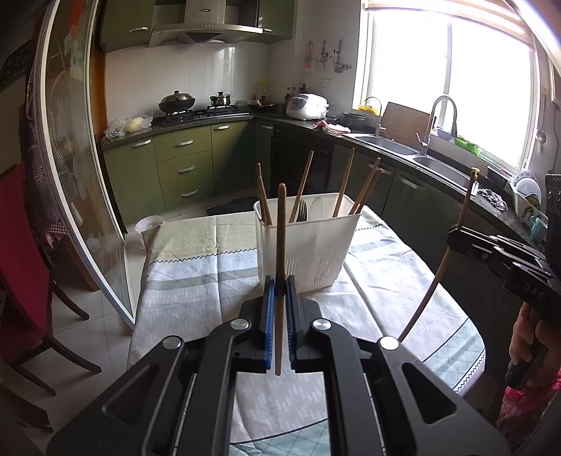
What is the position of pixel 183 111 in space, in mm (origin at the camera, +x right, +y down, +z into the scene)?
(-831, -1035, 1541)

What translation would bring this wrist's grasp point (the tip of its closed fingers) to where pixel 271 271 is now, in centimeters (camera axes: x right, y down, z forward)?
(-1.0, 2.4, 17.0)

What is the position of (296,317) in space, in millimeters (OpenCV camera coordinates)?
(7, 37, 85)

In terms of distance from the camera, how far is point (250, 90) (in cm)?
201.9

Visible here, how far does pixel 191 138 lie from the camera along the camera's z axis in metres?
1.479

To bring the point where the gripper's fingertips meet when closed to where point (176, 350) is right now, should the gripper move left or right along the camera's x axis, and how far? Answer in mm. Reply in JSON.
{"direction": "left", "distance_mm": 35}

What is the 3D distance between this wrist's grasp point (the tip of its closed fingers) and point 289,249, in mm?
153

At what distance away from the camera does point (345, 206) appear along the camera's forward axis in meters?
0.323

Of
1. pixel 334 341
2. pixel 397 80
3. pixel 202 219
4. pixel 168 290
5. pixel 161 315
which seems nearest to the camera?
pixel 334 341

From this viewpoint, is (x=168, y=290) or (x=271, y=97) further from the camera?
(x=271, y=97)

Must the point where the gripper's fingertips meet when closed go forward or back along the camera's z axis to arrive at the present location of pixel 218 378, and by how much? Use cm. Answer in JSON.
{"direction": "back", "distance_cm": 7.8}

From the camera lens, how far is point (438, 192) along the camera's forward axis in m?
0.735

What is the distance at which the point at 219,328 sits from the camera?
77mm

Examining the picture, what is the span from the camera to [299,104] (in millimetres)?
1444

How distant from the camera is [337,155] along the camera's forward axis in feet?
3.778

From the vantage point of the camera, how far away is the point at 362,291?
37.0 cm

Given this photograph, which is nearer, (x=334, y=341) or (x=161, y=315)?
(x=334, y=341)

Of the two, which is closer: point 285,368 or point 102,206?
point 285,368

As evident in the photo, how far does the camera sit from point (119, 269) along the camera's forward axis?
101.4cm

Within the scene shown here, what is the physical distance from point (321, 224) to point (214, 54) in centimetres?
228.8

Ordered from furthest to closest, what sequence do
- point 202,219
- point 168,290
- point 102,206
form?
point 102,206, point 202,219, point 168,290

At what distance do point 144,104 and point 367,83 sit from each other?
1990 millimetres

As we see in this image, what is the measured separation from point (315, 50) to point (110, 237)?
7.393ft

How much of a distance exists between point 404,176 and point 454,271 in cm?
52.0

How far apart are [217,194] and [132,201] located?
0.790 m

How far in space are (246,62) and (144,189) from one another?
168.6 cm

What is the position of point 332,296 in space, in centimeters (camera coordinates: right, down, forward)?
(9.5, 11.7, 36.1)
